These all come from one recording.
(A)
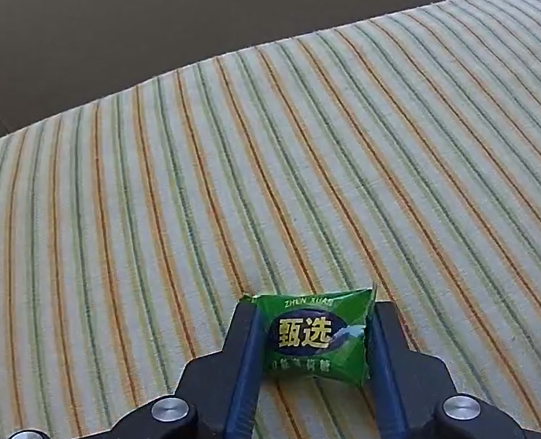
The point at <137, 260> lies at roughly 149 millimeters from the camera.
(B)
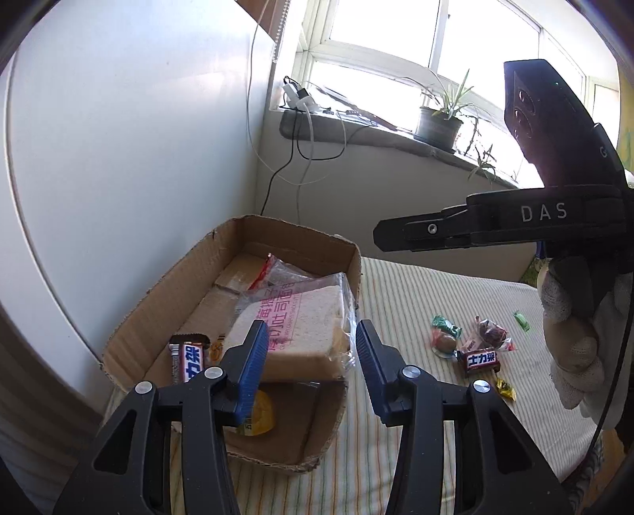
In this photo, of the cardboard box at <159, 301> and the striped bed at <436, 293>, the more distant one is the striped bed.
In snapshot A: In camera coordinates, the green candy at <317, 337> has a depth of 118 millimeters.
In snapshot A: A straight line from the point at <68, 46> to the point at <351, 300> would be 476 millimeters long.
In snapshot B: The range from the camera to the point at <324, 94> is 874 millimeters.
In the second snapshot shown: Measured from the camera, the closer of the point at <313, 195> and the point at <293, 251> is the point at <293, 251>.
